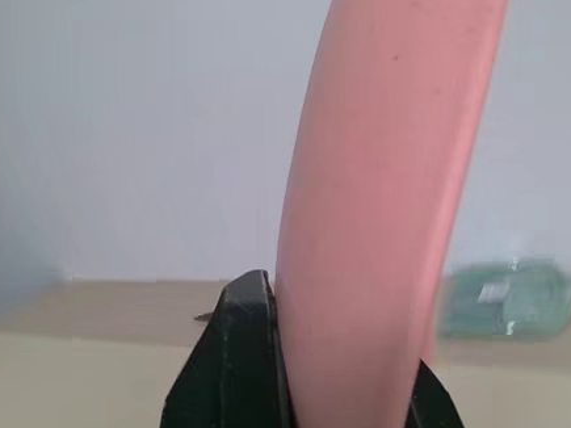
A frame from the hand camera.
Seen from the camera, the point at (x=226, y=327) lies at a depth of 6.9 cm.
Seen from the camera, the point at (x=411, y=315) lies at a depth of 5.6 cm.
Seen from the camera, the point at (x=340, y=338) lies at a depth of 5.8 cm.
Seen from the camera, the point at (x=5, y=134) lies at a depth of 80.7 cm.
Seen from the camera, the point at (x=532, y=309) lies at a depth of 52.0 cm.
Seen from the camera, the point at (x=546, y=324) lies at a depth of 48.9 cm.
